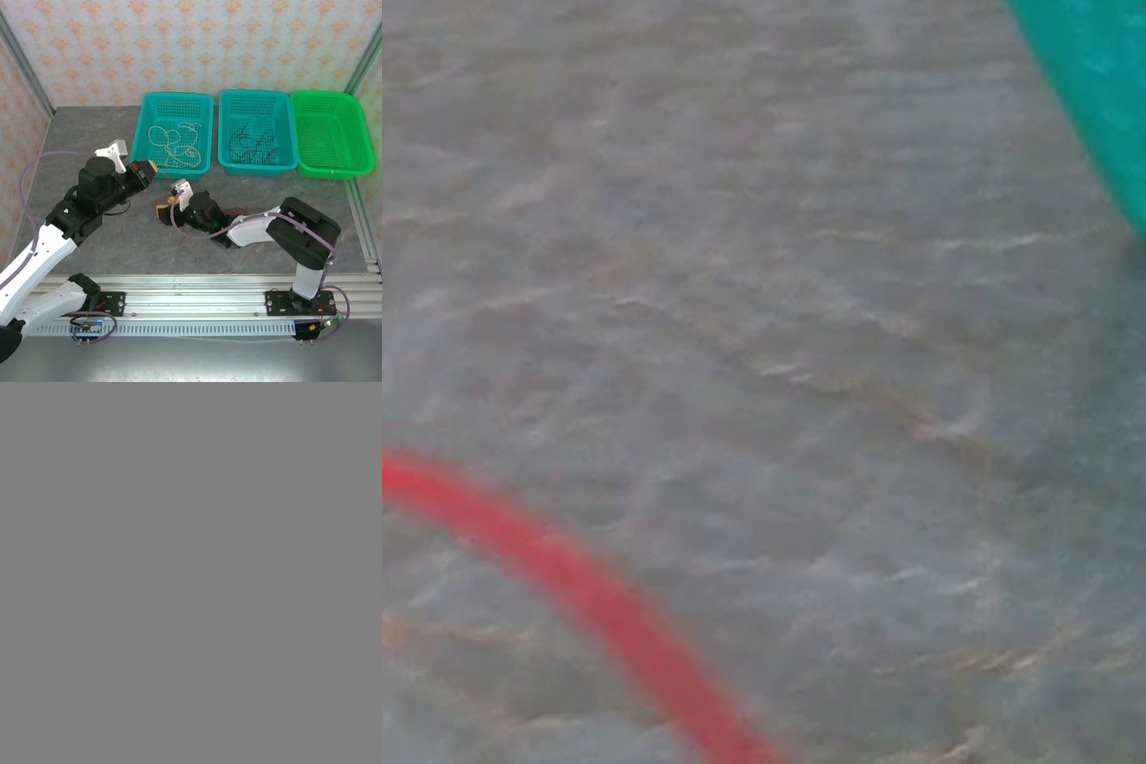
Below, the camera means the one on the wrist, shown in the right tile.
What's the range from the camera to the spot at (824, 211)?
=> about 0.301 m
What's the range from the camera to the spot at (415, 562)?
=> about 0.260 m
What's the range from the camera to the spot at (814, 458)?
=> about 0.249 m
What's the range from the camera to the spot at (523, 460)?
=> about 0.271 m
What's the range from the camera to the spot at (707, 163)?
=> about 0.329 m
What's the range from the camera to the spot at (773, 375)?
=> about 0.268 m
